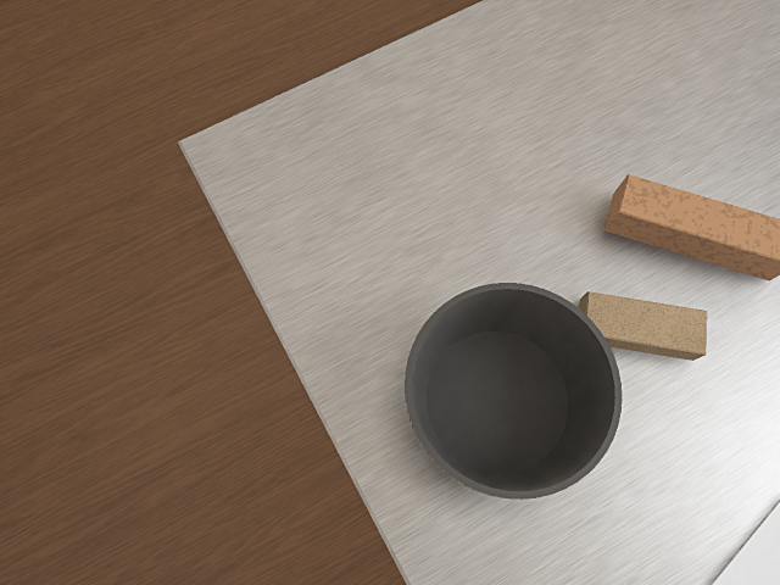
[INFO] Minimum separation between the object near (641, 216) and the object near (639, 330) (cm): 4
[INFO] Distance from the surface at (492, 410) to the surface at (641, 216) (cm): 14
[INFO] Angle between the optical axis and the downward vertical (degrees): 18
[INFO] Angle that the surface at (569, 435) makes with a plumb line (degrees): 23
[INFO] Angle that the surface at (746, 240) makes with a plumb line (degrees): 90
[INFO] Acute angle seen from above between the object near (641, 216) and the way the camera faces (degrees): 72
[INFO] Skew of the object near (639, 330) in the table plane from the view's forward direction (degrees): 81
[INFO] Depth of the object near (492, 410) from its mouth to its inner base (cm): 5
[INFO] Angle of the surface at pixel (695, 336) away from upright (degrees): 90
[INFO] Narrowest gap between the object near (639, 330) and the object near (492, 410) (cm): 1
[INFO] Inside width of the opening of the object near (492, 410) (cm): 10
